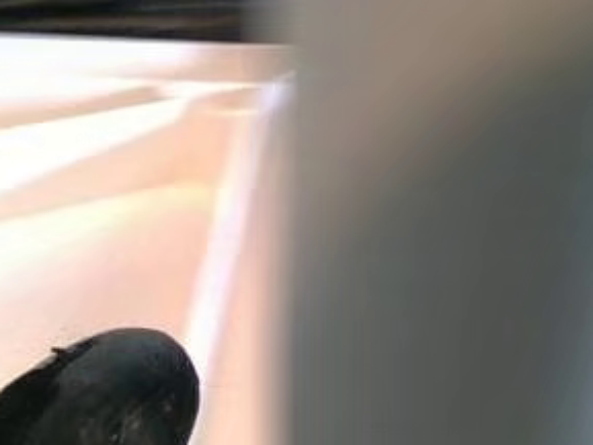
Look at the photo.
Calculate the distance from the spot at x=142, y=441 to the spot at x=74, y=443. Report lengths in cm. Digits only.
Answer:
1.3
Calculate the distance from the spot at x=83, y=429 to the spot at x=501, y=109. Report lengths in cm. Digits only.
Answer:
4.6
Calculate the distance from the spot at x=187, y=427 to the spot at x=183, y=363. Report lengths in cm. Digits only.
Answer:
0.8
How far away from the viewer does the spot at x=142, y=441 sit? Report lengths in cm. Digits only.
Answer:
8.4
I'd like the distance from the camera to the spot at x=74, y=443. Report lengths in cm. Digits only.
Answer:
7.2
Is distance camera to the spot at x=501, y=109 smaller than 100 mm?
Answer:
Yes
